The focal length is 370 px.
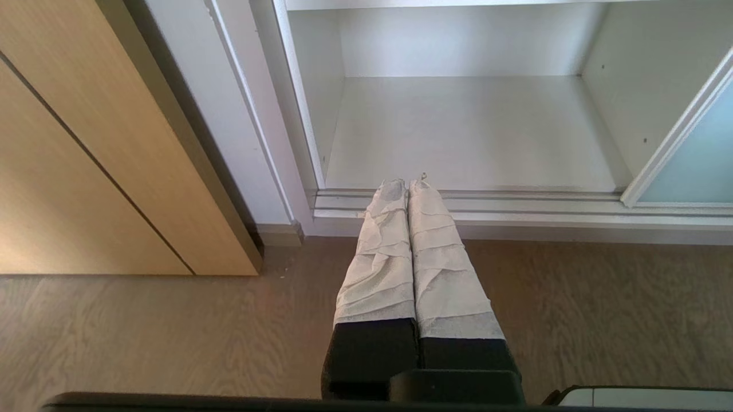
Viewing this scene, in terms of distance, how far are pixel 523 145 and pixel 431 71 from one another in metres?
0.397

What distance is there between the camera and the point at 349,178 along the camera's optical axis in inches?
36.64

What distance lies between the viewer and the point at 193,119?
0.590 metres

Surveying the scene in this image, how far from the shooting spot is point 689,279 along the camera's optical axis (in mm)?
796

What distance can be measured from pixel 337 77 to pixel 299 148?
1.354 ft

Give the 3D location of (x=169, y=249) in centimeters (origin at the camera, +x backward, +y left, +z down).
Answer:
(-72.4, 38.6, 7.7)

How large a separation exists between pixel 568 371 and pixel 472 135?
0.596 metres

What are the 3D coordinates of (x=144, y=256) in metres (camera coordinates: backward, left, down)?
(-0.751, 0.453, 0.093)

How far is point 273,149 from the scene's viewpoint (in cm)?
65.9

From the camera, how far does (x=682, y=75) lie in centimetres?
68.6

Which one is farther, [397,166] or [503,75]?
[503,75]

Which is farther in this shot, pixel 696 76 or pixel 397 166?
pixel 397 166

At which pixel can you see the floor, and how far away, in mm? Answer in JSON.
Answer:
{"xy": [172, 331], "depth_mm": 767}

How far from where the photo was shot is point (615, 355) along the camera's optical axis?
0.711 meters

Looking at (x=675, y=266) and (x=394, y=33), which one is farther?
(x=394, y=33)

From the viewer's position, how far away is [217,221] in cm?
63.7

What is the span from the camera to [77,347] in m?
0.771

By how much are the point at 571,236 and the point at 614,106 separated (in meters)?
0.393
